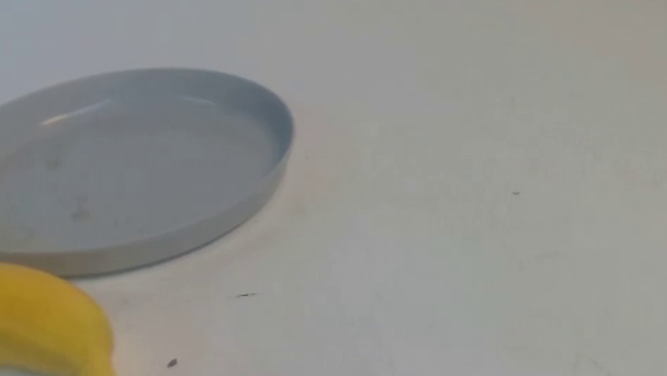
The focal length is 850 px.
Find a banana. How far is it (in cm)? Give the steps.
Position in the image: (51, 330)
Edge pixels: (34, 371), (81, 291)
Apparent span = √((81 - 34)² + (371 - 291)²) = 93 px
True span ≈ 3.6 cm
Distance = focal length · true span / apparent span = 850 · 3.6 / 93 = 32.9 cm
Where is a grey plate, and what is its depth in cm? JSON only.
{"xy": [122, 170], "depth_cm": 46.7}
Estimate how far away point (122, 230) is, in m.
0.42
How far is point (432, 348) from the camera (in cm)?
35.3
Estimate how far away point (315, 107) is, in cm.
53.7
